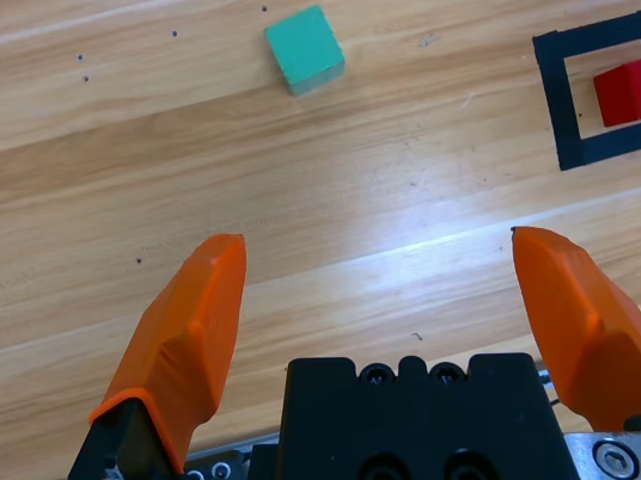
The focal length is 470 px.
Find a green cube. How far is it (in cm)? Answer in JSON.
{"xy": [306, 48], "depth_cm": 30.2}
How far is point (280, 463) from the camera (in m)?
0.07
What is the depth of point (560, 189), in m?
0.36
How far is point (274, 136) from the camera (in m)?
0.34
